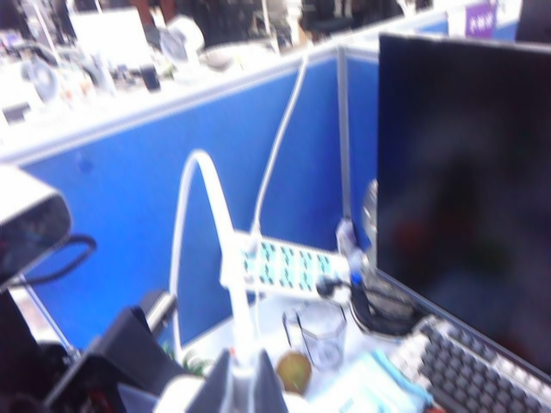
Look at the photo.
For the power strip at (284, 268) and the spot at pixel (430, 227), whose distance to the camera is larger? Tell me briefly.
The more distant is the power strip at (284, 268).
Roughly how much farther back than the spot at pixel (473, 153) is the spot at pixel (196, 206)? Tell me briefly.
Looks like 251 mm.
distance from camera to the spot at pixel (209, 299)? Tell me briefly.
Close to 741 mm.
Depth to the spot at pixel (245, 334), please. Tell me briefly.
About 95 mm.
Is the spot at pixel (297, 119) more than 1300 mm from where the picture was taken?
No.
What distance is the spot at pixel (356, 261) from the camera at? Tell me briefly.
Maybe 868 mm.
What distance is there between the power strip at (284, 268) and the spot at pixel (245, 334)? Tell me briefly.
It's about 624 mm.
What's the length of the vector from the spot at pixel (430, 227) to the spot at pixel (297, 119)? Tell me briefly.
I'd say 317 mm.
